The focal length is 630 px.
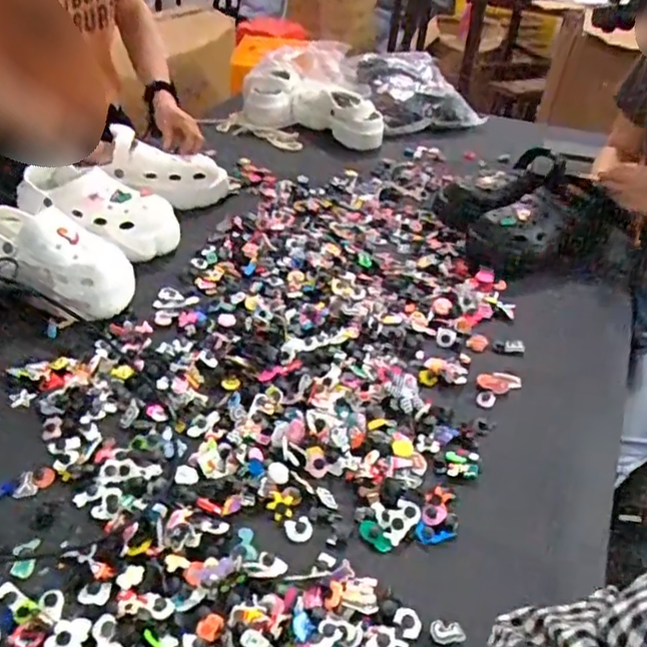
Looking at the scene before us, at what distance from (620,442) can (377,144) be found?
2.427 feet

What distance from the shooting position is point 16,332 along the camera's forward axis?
75.8 centimetres

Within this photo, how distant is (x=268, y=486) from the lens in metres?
0.62

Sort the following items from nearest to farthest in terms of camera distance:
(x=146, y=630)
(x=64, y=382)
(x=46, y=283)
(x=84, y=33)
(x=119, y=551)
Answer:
(x=146, y=630) < (x=119, y=551) < (x=64, y=382) < (x=46, y=283) < (x=84, y=33)

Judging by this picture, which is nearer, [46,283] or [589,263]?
[46,283]

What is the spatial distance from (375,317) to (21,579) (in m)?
0.51

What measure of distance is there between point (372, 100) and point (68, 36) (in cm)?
61.1

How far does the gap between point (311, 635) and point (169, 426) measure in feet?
0.92

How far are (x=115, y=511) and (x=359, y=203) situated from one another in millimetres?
705

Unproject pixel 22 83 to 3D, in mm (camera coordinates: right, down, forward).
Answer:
(-549, -438, 1149)

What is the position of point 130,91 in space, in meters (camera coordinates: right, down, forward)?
(-0.340, -0.409, 1.111)

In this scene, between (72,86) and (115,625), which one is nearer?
(115,625)

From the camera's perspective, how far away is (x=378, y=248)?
1.01 metres

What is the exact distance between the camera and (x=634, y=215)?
3.397ft

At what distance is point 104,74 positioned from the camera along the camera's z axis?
1.07 meters

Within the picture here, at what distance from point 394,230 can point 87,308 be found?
1.681 feet

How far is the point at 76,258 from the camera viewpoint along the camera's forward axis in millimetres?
799

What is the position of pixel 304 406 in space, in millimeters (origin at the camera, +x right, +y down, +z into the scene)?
(-21, 94, 717)

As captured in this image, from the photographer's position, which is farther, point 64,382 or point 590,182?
point 590,182

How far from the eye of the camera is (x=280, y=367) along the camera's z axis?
2.529 feet

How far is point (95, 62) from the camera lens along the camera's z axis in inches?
41.57

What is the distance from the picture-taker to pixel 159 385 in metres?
0.74

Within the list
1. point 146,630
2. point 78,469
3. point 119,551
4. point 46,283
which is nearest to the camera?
point 146,630
